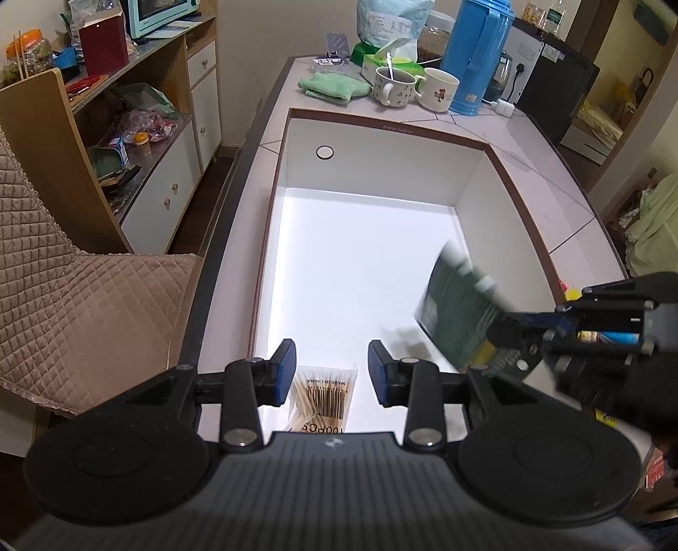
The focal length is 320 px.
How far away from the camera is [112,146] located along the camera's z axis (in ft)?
2.398

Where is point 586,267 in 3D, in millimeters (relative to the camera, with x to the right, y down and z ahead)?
(443, -5, 423)

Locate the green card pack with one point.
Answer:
(459, 316)

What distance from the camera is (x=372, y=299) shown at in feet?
1.060

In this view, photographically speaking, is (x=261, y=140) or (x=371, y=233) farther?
(x=261, y=140)

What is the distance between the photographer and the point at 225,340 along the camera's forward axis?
27.6cm

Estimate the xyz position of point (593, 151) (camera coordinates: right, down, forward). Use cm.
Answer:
(294.5, -134.2, 247.6)

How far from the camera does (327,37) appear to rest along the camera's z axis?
2.147ft

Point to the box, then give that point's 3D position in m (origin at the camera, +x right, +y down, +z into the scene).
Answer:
(381, 126), at (0.053, -0.159, 0.324)

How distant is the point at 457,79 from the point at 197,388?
2.396 ft

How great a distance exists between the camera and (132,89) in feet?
2.465

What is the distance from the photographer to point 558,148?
2429mm

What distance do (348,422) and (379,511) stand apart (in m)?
0.227

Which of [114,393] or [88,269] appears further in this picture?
[88,269]

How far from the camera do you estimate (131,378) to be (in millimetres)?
515

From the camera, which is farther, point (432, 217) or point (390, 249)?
point (432, 217)

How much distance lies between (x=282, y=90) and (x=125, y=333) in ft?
2.002

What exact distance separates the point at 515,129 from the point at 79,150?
1038 millimetres

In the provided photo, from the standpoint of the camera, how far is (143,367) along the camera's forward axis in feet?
1.755
